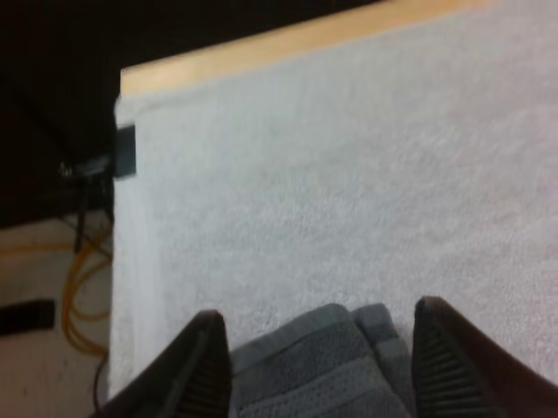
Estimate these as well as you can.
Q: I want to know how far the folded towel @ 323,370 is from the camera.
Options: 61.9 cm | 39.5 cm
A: 39.5 cm
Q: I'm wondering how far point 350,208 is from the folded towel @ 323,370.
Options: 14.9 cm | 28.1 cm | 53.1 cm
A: 14.9 cm
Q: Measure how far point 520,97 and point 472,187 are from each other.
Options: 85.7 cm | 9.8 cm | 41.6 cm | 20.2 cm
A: 9.8 cm
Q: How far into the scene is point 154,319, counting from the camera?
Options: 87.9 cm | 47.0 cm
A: 47.0 cm
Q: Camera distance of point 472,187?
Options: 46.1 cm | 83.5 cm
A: 46.1 cm
